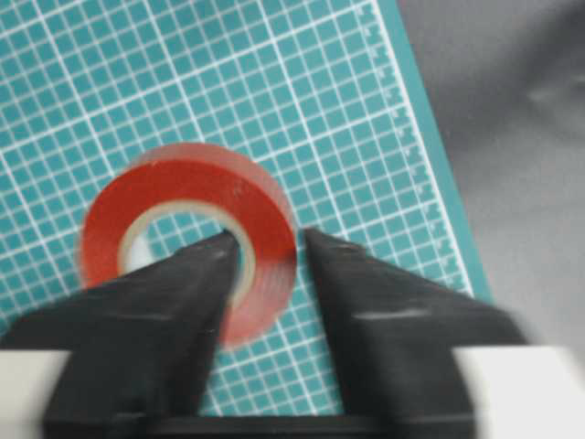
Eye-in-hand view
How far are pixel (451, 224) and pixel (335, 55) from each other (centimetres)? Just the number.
10.0
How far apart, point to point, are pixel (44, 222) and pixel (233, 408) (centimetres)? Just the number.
14.3
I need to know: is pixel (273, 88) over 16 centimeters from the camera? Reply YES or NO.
YES.
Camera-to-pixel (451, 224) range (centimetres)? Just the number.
28.9
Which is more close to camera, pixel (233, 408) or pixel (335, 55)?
pixel (335, 55)
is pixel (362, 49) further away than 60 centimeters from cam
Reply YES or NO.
NO.
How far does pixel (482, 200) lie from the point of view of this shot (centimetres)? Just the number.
28.9
